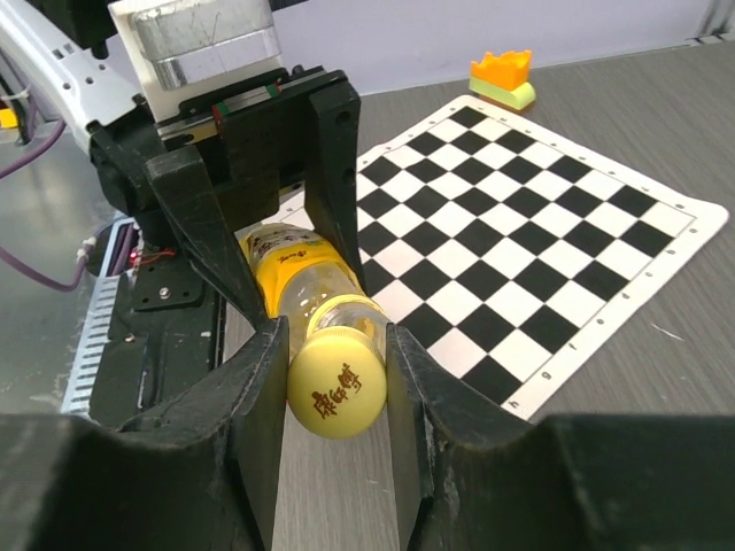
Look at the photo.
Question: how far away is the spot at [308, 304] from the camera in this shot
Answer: Approx. 187 mm.

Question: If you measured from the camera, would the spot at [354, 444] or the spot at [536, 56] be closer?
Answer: The spot at [354, 444].

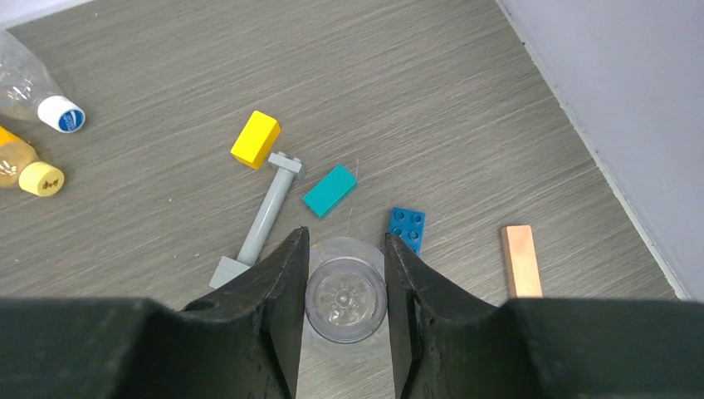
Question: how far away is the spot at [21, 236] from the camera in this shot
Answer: Approx. 352 mm.

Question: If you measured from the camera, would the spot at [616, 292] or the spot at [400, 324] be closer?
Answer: The spot at [400, 324].

